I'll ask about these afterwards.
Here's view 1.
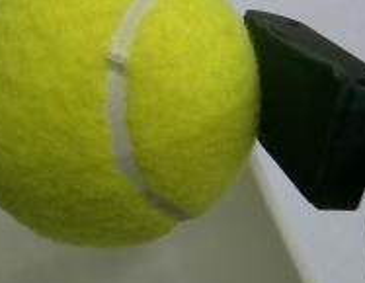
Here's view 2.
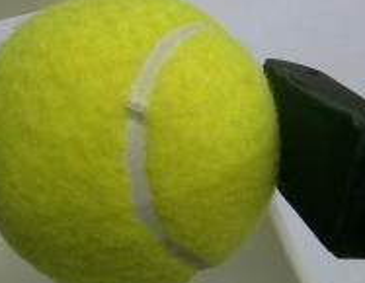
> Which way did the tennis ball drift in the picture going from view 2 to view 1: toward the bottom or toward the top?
toward the top
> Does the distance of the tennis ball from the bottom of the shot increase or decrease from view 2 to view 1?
increase
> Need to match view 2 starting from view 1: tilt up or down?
up
